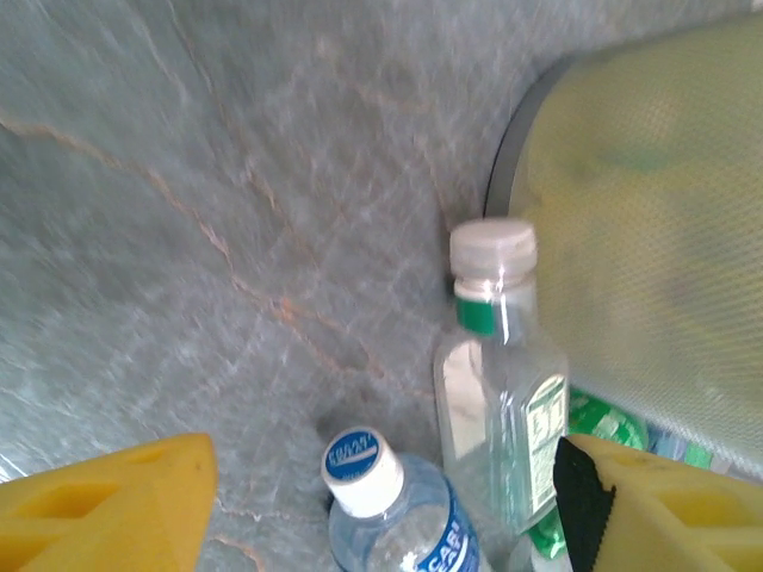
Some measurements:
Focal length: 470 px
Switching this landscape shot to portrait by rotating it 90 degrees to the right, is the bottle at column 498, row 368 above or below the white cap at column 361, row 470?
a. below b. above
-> a
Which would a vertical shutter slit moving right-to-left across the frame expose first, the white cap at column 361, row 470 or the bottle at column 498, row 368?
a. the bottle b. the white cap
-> a
